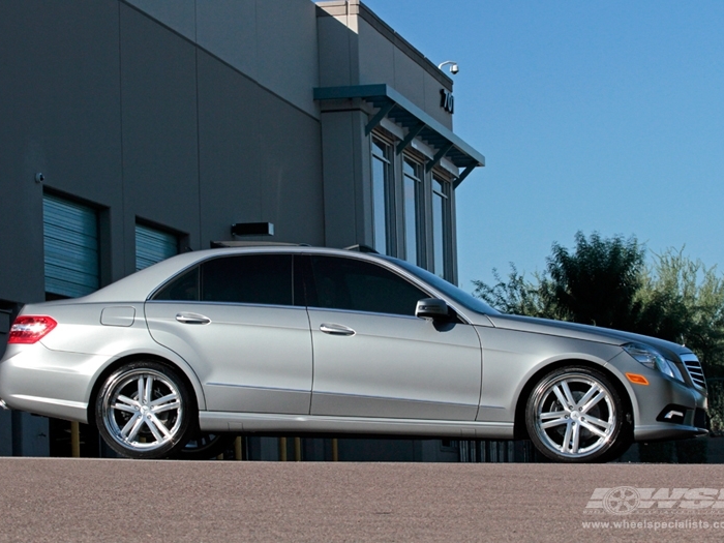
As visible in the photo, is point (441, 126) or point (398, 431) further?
point (441, 126)

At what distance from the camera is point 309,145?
88.7ft

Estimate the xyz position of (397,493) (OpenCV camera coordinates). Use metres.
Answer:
(0.18, 1.10, 6.96)

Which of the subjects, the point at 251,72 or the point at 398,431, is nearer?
the point at 398,431

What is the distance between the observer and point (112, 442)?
9.75 meters

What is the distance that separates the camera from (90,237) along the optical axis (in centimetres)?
1870

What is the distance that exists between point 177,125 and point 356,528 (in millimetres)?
15730

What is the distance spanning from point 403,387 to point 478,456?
2325cm

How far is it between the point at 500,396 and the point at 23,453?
828cm

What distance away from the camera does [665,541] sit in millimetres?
5599

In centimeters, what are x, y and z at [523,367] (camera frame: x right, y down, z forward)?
(110, 66, 956)

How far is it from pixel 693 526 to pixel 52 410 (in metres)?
5.33

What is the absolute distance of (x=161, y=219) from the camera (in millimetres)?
20261

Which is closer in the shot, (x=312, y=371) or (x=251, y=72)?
(x=312, y=371)

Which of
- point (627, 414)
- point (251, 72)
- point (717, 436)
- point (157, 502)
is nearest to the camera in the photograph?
point (157, 502)

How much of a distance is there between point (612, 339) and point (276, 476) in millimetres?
3036

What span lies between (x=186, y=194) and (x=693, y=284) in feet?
99.3

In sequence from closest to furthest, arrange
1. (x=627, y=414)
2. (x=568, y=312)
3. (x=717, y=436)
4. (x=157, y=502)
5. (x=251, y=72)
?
(x=157, y=502)
(x=627, y=414)
(x=251, y=72)
(x=717, y=436)
(x=568, y=312)

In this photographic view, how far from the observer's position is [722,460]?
27.7 m

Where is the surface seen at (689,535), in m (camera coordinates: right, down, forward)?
(1.34, 1.08, 5.74)

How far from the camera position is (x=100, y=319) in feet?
32.7

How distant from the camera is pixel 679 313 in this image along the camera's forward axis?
40.4 m

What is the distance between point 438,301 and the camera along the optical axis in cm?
964
